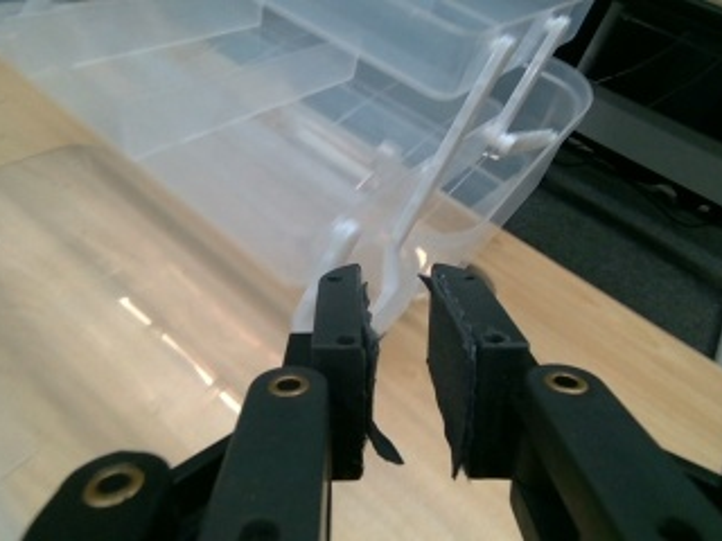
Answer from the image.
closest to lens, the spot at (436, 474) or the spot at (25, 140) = spot at (436, 474)
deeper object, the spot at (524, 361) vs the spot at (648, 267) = spot at (648, 267)
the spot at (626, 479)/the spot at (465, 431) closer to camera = spot at (626, 479)
